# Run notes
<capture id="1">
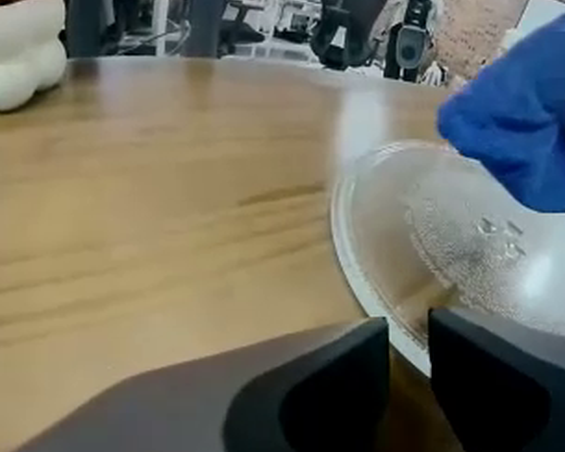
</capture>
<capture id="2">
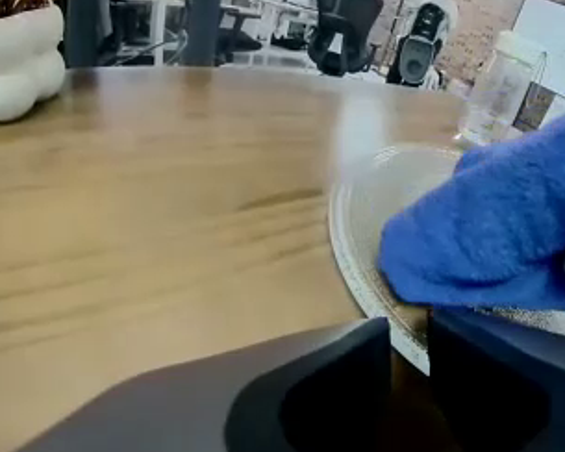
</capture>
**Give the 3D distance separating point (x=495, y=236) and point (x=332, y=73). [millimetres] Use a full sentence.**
In the real scene, point (x=495, y=236) and point (x=332, y=73) are separated by 2242 mm, point to point.

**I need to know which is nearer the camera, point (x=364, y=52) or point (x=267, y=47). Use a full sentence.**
Point (x=364, y=52) and point (x=267, y=47) differ in depth, and the closer of them is point (x=364, y=52).

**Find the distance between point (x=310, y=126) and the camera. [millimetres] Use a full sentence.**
The range from the camera to point (x=310, y=126) is 267 mm.

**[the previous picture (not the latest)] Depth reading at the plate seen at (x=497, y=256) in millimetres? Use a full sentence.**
From the lens, the plate seen at (x=497, y=256) is about 144 mm away.

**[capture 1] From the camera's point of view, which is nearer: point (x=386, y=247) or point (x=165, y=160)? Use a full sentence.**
Between point (x=386, y=247) and point (x=165, y=160), the lens is nearest to point (x=386, y=247).

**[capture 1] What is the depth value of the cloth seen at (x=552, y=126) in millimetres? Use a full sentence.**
The distance between the camera and the cloth seen at (x=552, y=126) comes out to 99 mm.

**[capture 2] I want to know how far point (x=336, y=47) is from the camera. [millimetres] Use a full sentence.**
The range from the camera to point (x=336, y=47) is 1837 mm.

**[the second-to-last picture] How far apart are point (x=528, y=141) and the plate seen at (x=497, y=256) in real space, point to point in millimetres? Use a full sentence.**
A string stretched from point (x=528, y=141) to the plate seen at (x=497, y=256) would measure 79 mm.

